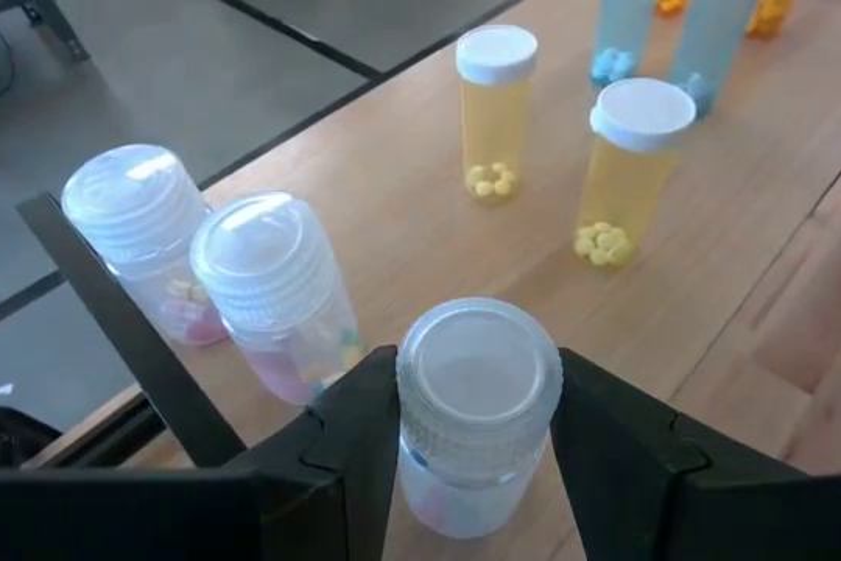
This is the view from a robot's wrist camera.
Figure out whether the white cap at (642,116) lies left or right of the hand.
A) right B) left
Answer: A) right
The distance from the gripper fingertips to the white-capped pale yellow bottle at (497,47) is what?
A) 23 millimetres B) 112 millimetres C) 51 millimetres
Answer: B) 112 millimetres
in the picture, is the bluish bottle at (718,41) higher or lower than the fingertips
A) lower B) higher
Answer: B) higher
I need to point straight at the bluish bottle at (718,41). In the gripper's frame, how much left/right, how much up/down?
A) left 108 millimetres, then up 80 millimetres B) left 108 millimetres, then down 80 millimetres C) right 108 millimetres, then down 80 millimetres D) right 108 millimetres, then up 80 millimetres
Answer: D) right 108 millimetres, then up 80 millimetres
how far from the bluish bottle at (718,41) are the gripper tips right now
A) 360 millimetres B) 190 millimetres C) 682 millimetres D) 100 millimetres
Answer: B) 190 millimetres
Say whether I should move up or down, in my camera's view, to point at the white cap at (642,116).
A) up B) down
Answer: A) up
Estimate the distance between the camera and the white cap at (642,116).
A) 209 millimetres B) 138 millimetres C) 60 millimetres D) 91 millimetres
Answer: B) 138 millimetres
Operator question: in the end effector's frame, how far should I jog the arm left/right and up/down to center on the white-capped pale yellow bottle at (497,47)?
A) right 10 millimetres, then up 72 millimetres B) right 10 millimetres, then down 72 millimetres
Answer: A) right 10 millimetres, then up 72 millimetres
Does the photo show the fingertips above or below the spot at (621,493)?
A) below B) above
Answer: B) above
